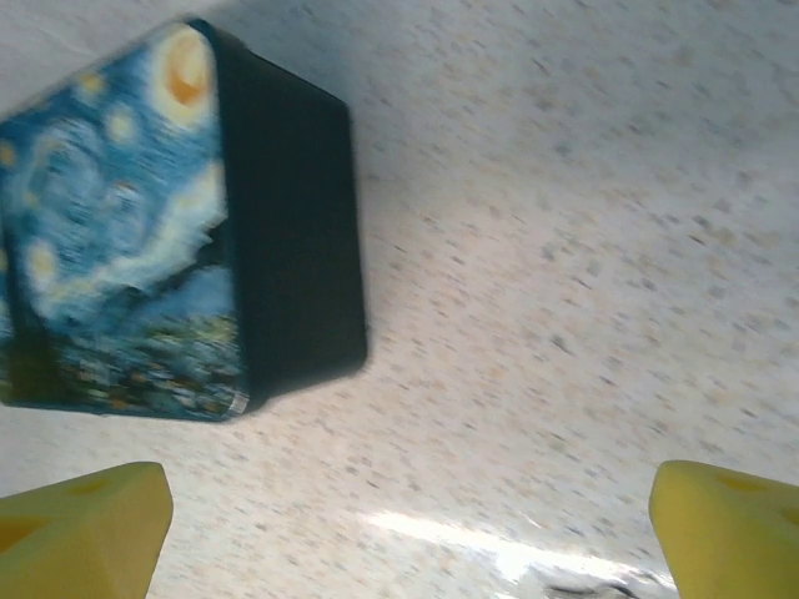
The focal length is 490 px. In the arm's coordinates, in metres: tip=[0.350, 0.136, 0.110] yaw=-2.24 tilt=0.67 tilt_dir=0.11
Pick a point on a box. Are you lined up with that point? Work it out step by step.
Box: at (114, 250)
Spot straight below the gripper: (538, 396)
Gap right in the image ≈ -0.132 m
Gap up in the image ≈ 0.055 m
Image right, in the arm's axes = (cos(yaw), sin(yaw)) = (cos(-2.24), sin(-2.24)) = (-0.620, -0.784)
Image up, in the arm's axes = (-sin(yaw), cos(yaw)) = (0.784, -0.620)
Move = gap right × image right + gap up × image up = -0.132 × (-0.620, -0.784) + 0.055 × (0.784, -0.620) = (0.125, 0.069) m
Goal = tip + move = (0.350, 0.136) + (0.125, 0.069) = (0.475, 0.205) m
Length of the move = √(0.125² + 0.069²) = 0.143 m
Lined up (within 0.02 m)? 0.143 ≥ 0.02, so no
